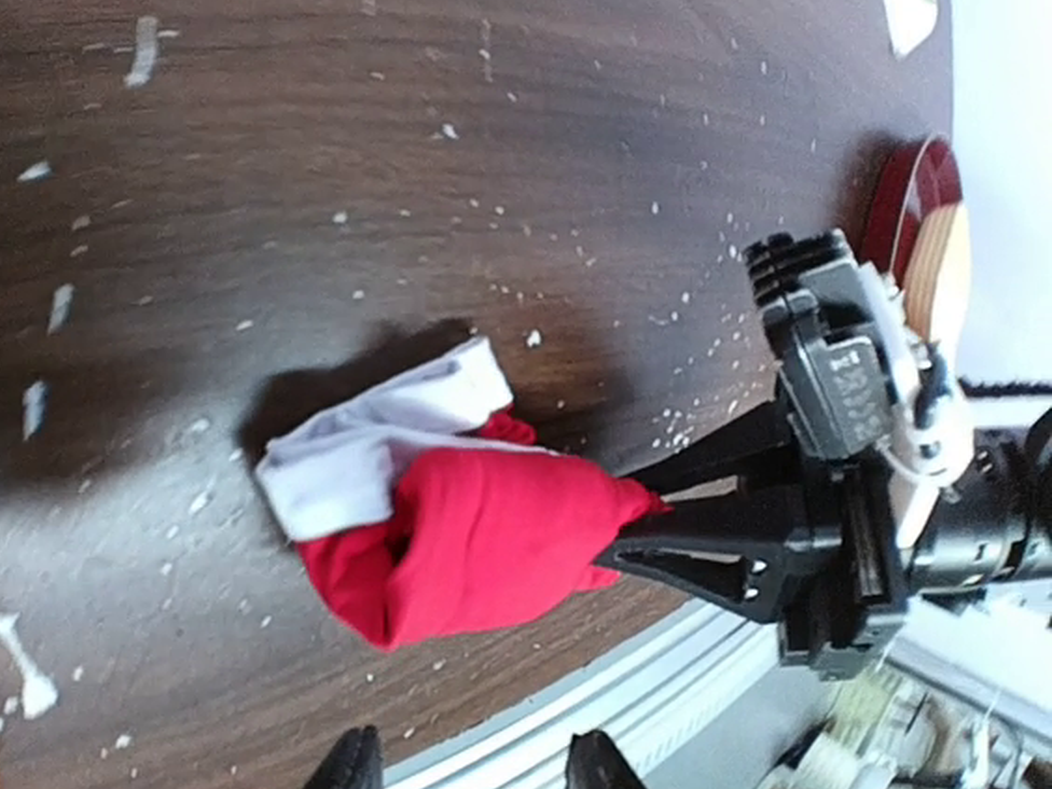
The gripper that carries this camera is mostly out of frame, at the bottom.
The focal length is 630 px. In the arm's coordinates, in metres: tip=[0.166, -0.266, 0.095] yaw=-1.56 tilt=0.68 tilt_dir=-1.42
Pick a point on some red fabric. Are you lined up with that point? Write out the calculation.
Red fabric: at (495, 534)
Going straight down, the gripper lands at: (302, 578)
Offset right in the picture ~ 0.044 m
Offset up in the picture ~ 0.007 m
Picture right, in the arm's axes = (cos(yaw), sin(yaw)) = (cos(-1.56), sin(-1.56)) = (0.011, -1.000)
Picture up, in the arm's axes = (-sin(yaw), cos(yaw)) = (1.000, 0.011)
Move = offset right * picture right + offset up * picture up = 0.044 * (0.011, -1.000) + 0.007 * (1.000, 0.011) = (0.007, -0.044) m
Target = tip + move = (0.166, -0.266) + (0.007, -0.044) = (0.173, -0.310) m
Distance to move = sqrt(0.007**2 + (-0.044)**2) = 0.045 m
Lined up (within 0.02 m)? 0.045 >= 0.02, so no
